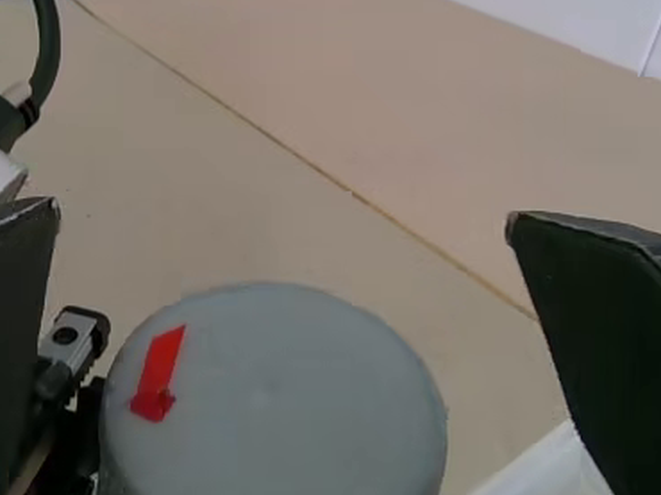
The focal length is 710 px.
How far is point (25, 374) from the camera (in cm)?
8.8
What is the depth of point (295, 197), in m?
0.424
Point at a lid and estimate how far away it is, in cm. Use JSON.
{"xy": [274, 406], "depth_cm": 9.4}
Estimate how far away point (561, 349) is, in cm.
9.0
